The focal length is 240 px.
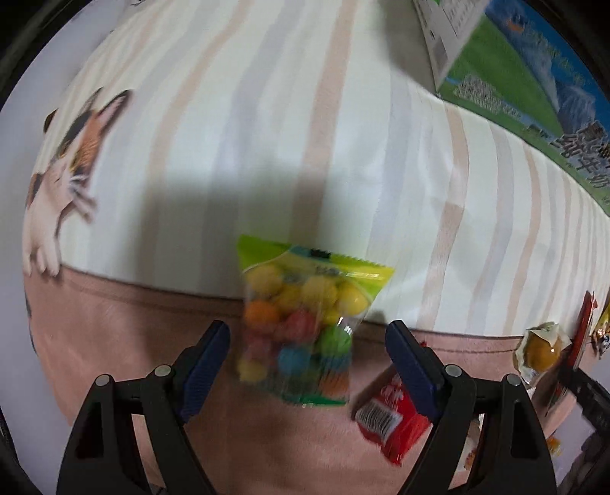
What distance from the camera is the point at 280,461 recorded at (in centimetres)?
14.0

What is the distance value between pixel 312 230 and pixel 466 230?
0.106 meters

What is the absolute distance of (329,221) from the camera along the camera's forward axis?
0.406ft

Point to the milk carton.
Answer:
(534, 87)

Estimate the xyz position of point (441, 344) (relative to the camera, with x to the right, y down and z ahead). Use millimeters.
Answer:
(98, 59, 141)

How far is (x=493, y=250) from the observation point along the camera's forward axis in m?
0.130

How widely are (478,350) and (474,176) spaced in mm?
134

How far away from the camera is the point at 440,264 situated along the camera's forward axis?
0.438ft

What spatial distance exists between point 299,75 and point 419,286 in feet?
0.511

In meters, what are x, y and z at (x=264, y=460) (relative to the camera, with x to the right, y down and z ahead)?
(-0.036, 0.165, 0.139)

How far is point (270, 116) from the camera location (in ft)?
0.363

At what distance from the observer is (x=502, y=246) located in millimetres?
128

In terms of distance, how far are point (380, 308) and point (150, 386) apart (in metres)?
0.128

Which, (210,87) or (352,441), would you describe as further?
(352,441)

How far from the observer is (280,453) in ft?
0.459

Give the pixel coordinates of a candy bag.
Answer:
[305,328]

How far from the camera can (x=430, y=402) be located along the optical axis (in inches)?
2.49
